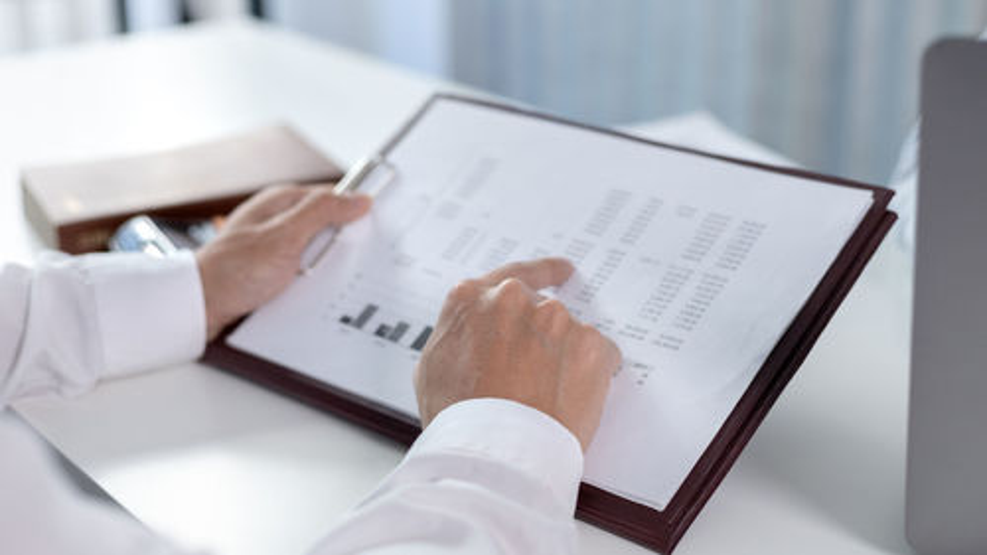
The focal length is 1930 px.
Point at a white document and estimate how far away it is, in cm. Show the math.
Location: (626, 253)
Edge pixels: (265, 307), (822, 277)
Size in pixels = √((822 - 265)² + (307 - 277)²) = 558 px
True size ≈ 31.9 cm
Depth = focal length · true size / size in pixels = 1930 · 31.9 / 558 = 110.3 cm
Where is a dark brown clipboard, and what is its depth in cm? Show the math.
Location: (725, 439)
Edge pixels: (210, 362), (820, 332)
Size in pixels = √((820 - 210)² + (362 - 332)²) = 611 px
True size ≈ 32.1 cm
Depth = focal length · true size / size in pixels = 1930 · 32.1 / 611 = 101.4 cm
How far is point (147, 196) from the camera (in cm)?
131.2
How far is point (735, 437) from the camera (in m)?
0.988
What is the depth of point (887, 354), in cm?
114.6
